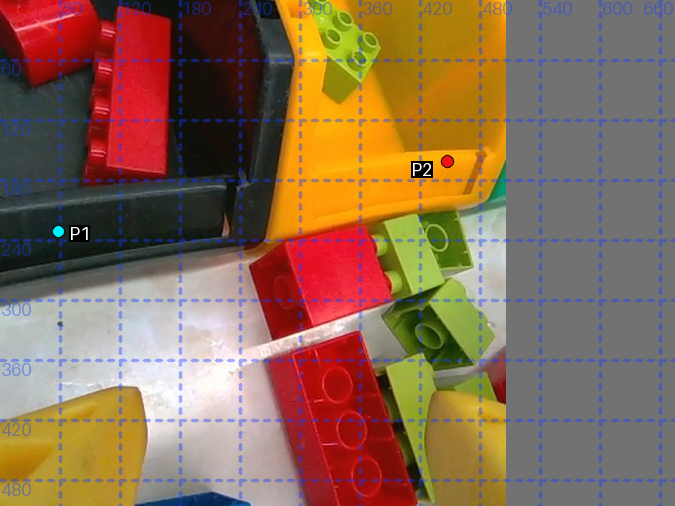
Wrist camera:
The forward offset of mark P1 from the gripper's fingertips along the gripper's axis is 5.7 cm.
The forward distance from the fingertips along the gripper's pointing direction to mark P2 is 13.7 cm.
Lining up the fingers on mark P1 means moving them 6.3 cm left and 0.9 cm up.
